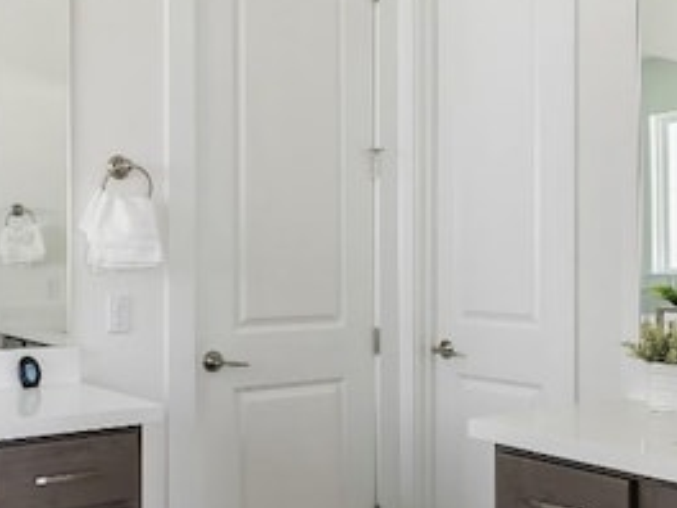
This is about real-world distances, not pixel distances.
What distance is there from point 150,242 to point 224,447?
71cm

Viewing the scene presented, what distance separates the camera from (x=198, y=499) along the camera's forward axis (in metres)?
2.76

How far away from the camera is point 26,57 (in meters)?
2.52

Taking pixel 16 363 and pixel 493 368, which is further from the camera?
pixel 493 368

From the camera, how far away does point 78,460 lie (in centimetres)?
199

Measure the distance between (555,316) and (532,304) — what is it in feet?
0.50

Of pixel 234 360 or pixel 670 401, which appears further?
pixel 234 360

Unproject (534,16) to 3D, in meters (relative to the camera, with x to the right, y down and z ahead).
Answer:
(0.59, -0.71, 2.81)

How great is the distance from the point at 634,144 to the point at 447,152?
79cm

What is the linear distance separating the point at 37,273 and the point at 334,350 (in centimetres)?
102

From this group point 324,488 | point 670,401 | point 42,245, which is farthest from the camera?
point 324,488

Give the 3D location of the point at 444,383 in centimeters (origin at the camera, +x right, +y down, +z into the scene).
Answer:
(36, 44, 314)

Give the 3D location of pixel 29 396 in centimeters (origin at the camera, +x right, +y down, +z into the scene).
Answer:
(-78, 36, 230)

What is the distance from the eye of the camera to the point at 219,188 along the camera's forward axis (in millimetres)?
2838

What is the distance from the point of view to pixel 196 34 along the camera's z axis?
280cm

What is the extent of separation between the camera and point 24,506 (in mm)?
1912

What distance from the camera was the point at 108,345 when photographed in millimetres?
2614

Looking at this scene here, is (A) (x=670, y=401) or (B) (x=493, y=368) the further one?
(B) (x=493, y=368)

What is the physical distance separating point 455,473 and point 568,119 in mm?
1230

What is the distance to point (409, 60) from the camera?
10.4 feet

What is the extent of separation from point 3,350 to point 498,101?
165 cm

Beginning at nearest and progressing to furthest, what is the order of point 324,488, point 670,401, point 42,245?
point 670,401, point 42,245, point 324,488

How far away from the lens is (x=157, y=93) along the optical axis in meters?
2.72
